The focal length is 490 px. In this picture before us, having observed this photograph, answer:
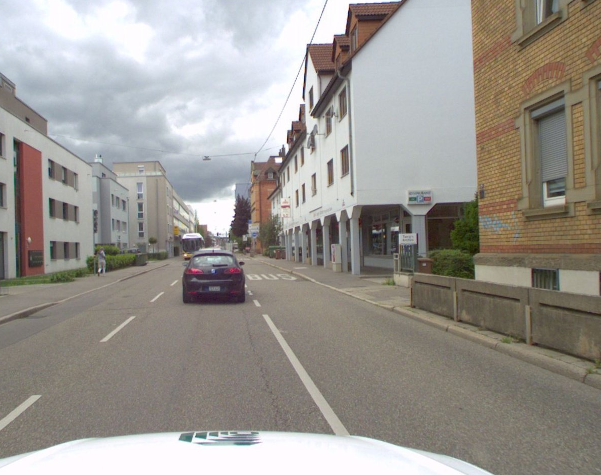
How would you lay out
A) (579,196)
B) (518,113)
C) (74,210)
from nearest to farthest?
1. (579,196)
2. (518,113)
3. (74,210)

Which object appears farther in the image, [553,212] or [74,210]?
[74,210]

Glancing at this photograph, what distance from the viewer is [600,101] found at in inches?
347

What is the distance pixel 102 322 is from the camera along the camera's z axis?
32.3 feet

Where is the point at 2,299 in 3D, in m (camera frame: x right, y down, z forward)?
(-9.22, 1.90, 13.64)

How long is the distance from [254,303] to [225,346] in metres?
5.42

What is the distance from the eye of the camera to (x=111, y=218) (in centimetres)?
5153

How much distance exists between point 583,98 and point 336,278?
1376cm

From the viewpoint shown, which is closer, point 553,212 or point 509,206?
point 553,212

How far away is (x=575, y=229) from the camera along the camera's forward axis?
9303 mm

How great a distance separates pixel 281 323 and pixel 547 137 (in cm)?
611

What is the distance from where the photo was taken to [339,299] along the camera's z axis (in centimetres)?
1424

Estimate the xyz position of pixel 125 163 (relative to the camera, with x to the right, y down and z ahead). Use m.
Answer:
(-25.98, -10.77, 68.39)

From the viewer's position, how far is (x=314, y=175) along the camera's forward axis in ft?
107

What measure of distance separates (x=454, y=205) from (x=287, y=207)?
19.5 m

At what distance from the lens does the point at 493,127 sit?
1164 centimetres

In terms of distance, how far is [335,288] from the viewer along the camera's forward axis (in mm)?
17409

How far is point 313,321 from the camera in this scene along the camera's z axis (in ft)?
32.4

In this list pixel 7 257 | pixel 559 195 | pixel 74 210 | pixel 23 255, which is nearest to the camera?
pixel 559 195

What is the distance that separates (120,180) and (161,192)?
20.0 feet

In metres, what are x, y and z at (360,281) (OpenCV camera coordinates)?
(2.12, 1.72, 19.89)

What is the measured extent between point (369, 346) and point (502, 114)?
637 centimetres

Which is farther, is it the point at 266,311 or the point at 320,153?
the point at 320,153
